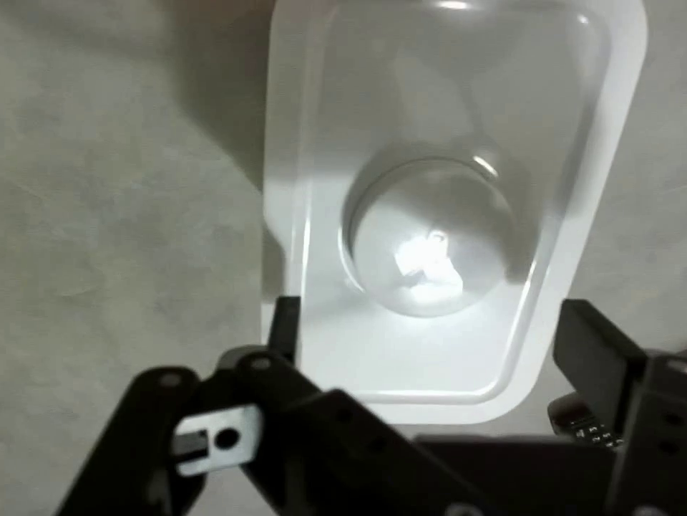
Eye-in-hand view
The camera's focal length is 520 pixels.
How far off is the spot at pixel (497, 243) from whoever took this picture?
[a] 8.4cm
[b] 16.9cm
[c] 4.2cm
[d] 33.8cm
b
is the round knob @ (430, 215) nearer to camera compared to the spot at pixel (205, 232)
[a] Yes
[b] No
a
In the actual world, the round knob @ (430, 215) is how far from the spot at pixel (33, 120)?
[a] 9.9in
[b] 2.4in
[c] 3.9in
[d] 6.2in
a
